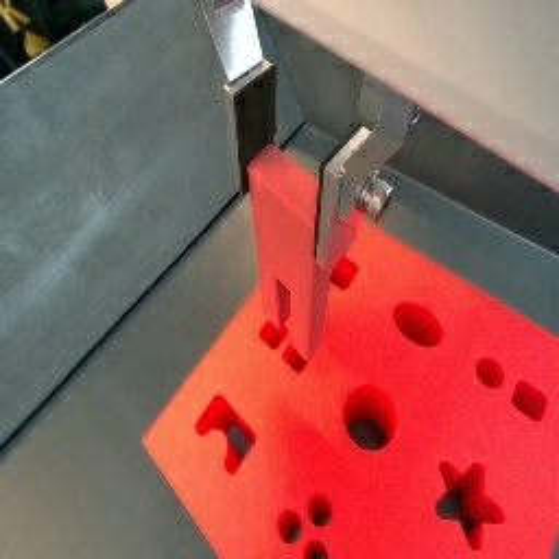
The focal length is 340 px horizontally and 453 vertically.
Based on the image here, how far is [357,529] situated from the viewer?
0.202 m

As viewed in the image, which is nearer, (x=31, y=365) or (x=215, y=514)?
(x=215, y=514)

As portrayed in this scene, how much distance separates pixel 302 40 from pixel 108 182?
0.260 m

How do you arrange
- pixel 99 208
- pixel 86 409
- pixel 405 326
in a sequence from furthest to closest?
pixel 99 208, pixel 86 409, pixel 405 326

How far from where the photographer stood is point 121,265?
362mm

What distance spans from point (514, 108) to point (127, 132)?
0.390 m

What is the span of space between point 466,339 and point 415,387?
0.049 m

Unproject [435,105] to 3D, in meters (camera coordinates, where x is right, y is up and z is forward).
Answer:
(0.034, 0.027, 0.070)

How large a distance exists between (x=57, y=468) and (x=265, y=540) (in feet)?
0.672

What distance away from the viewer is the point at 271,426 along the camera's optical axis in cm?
23.7

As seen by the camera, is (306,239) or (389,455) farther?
(389,455)

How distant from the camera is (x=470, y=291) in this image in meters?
0.263

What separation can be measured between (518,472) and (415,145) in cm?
26.1

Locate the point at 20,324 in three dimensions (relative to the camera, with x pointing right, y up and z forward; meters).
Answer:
(-0.241, -0.032, 0.323)

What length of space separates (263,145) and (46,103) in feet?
1.050

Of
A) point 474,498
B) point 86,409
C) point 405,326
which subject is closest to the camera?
point 474,498

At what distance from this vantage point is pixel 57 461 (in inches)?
11.75

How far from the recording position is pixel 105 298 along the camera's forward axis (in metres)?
0.353

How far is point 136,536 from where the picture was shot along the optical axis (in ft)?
0.861

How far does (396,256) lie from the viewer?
28.8cm

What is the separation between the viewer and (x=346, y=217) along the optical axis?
111 mm

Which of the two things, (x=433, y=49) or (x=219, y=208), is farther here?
(x=219, y=208)

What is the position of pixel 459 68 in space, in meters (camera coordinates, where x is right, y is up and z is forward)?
(0.035, 0.030, 0.064)
